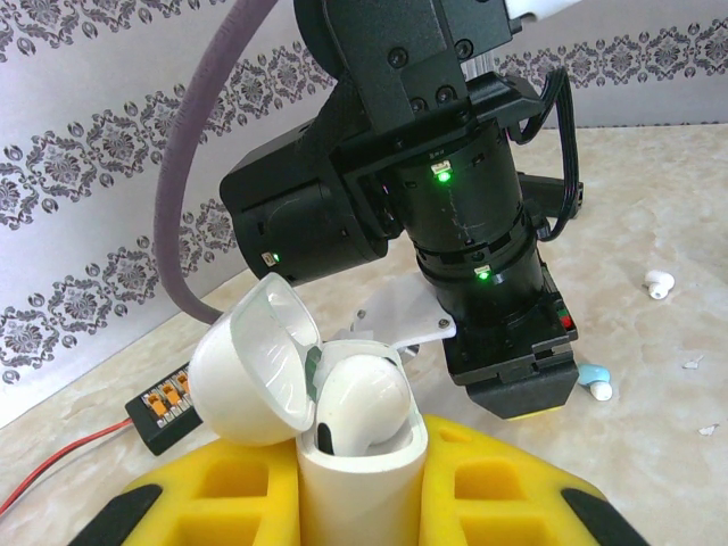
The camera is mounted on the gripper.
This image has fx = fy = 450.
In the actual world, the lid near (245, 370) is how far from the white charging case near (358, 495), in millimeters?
24 millimeters
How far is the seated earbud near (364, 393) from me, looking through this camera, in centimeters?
6.9 centimeters
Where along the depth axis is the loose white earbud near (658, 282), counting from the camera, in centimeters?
34.0 centimeters
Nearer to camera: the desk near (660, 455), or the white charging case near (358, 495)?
The white charging case
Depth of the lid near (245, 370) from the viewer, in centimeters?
6.1 centimeters
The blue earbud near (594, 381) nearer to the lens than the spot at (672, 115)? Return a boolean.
True
